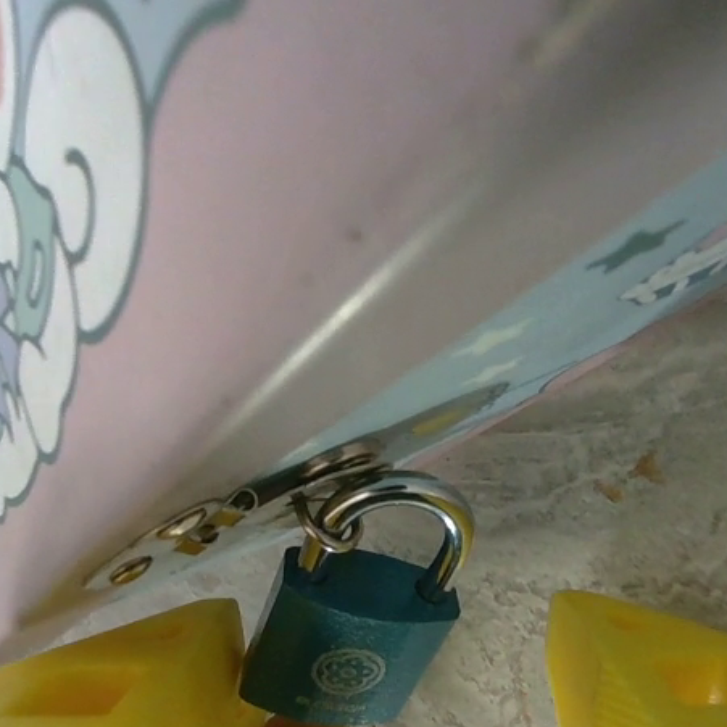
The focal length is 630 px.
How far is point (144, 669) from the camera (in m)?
0.070
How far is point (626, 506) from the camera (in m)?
0.096
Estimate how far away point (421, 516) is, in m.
0.129
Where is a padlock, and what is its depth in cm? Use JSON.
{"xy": [357, 621], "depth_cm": 8.3}
